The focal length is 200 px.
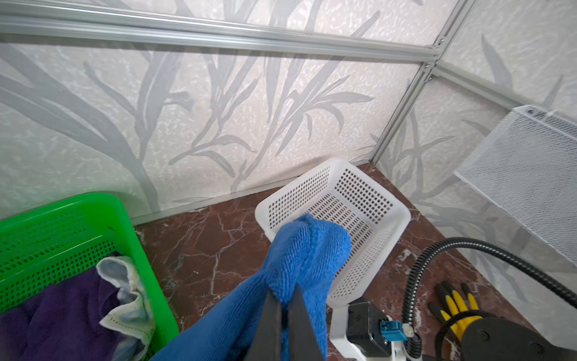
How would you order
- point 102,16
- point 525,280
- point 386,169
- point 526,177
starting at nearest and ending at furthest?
point 102,16
point 526,177
point 525,280
point 386,169

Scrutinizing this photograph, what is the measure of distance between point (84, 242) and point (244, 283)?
53.7cm

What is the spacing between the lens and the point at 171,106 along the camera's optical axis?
15.31 inches

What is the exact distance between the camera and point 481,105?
21.85 inches

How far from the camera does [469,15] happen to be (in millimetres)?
537

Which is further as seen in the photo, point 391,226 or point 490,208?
point 490,208

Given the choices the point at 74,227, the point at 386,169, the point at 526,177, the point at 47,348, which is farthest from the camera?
the point at 386,169

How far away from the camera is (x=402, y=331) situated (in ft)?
0.569

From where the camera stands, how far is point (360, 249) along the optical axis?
549 millimetres

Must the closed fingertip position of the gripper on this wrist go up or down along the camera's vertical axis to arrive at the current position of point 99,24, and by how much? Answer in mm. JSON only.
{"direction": "up", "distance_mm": 241}

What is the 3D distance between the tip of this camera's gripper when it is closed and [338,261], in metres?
0.032

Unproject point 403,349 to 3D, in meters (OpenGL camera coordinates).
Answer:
(0.106, -0.145, -0.185)

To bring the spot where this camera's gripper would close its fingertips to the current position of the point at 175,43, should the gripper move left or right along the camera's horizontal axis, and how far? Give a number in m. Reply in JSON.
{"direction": "left", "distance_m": 0.173}

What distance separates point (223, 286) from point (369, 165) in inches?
26.22

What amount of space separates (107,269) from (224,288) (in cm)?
20.6

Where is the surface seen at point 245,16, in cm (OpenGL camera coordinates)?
(-7.4, 26.2, -35.0)

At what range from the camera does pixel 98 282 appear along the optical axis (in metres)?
0.358

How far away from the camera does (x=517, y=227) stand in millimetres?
544

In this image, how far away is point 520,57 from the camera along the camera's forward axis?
0.480m

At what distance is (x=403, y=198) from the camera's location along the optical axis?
0.740 meters

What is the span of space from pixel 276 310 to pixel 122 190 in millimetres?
529

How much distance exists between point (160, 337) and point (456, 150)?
85.4cm

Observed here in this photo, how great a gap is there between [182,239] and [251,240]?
0.164 metres

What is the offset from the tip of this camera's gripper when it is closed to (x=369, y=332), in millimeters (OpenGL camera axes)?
(70, -69, -76)

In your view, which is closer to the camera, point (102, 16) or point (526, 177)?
point (102, 16)

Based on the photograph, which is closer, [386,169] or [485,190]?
[485,190]

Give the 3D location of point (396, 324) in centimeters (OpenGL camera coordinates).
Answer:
(9.4, -11.7, -17.4)
